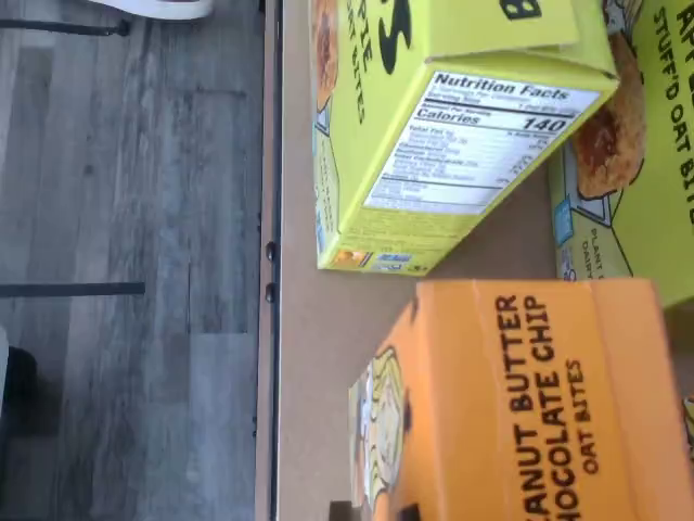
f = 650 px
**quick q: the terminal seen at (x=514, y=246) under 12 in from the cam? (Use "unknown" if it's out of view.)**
unknown

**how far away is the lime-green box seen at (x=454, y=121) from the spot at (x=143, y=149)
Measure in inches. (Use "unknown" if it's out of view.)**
A string stretched from the spot at (x=143, y=149) to the lime-green box seen at (x=454, y=121) would measure 38.9 in.

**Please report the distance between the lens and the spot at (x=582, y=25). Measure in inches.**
The distance between the lens and the spot at (x=582, y=25) is 6.0 in.

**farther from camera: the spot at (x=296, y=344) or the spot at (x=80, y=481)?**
Depth comparison of the spot at (x=296, y=344) and the spot at (x=80, y=481): the farther is the spot at (x=80, y=481).

